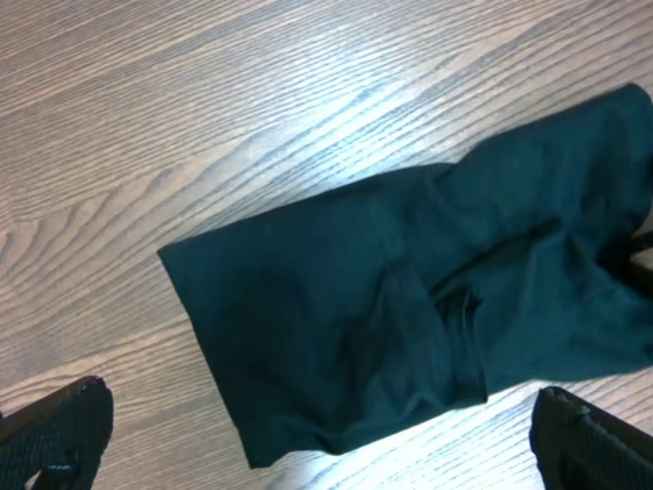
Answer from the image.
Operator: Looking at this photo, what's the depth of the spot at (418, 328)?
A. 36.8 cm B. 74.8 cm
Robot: A. 36.8 cm
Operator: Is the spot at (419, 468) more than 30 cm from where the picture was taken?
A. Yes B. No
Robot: A. Yes
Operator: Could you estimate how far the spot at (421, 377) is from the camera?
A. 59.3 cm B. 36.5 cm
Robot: B. 36.5 cm
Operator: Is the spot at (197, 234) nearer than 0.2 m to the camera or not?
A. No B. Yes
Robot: A. No
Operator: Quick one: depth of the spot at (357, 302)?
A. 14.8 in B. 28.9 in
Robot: A. 14.8 in
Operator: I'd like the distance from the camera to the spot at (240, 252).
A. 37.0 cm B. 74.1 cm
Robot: A. 37.0 cm
